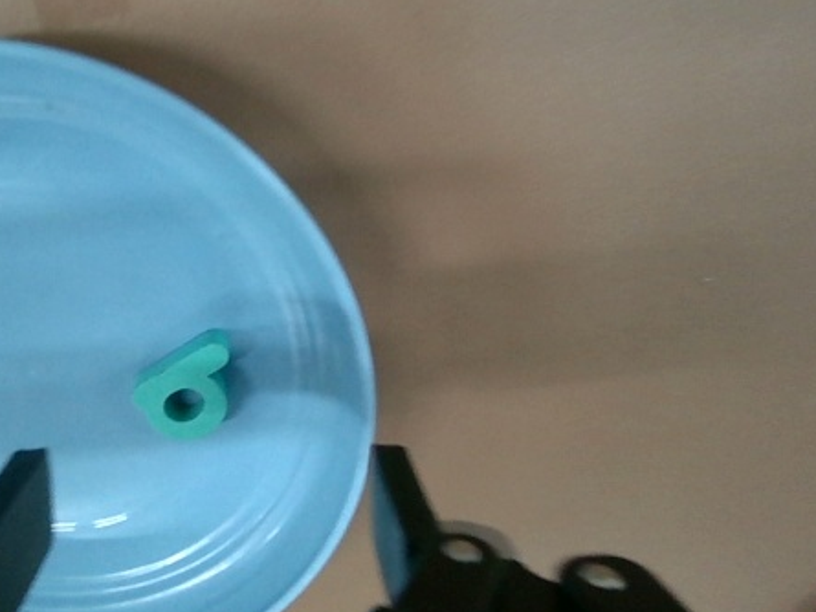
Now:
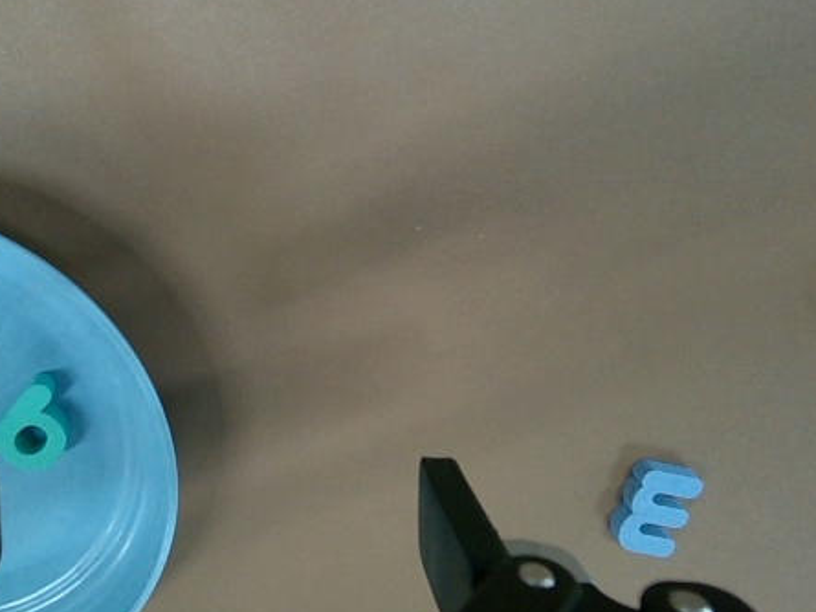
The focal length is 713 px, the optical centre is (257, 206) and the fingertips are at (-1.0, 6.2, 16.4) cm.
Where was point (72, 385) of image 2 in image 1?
[248, 353]
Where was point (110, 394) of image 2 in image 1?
[290, 375]
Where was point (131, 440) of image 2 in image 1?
[300, 433]
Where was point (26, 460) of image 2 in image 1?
[171, 427]
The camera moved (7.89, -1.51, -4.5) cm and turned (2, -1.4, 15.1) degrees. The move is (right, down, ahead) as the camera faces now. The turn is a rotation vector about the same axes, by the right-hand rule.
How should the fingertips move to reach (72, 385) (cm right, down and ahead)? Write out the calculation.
In image 1: (248, 353)
Lens distortion: small
With the camera's turn undone = (248, 353) rotated by (-2, 1.4, -15.1) degrees = (307, 374)
Shift in x = 307 - 72 = 235 px
Pixels from centre = 307 - 257 = 50 px
Depth = (focal length * move right - pixels from centre * move ahead) / shift = (713 * 7.89 - 50 * (-4.5)) / 235 = (5625.57 - (-225)) / 235 = 5850.57 / 235 = 24.9 cm
Right of the camera = (x - centre x) * depth / focal length = (72 - 257) * 24.9 / 713 = -6.5 cm
Down from the camera = (y - centre y) * depth / focal length = (385 - 206) * 24.9 / 713 = 6.3 cm
Offset = (right, down, depth) - fingertips = (-6.5, 6.3, 24.9) - (-1.0, 6.2, 16.4) = (-5.5, 0.1, 8.5) cm
Between the fingers? no
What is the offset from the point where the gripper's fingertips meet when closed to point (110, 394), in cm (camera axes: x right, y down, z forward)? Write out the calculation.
In image 1: (290, 375)
Lens distortion: small
With the camera's turn undone = (290, 375) rotated by (-2, 1.4, -15.1) degrees = (354, 385)
Shift in x = 354 - 110 = 244 px
Pixels from centre = 354 - 257 = 97 px
Depth = (focal length * move right - pixels from centre * move ahead) / shift = (713 * 7.89 - 97 * (-4.5)) / 244 = (5625.57 - (-436.5)) / 244 = 6062.07 / 244 = 24.8 cm
Right of the camera = (x - centre x) * depth / focal length = (110 - 257) * 24.8 / 713 = -5.1 cm
Down from the camera = (y - centre y) * depth / focal length = (394 - 206) * 24.8 / 713 = 6.5 cm
Offset = (right, down, depth) - fingertips = (-5.1, 6.5, 24.8) - (-1.0, 6.2, 16.4) = (-4.1, 0.3, 8.4) cm
Between the fingers? no
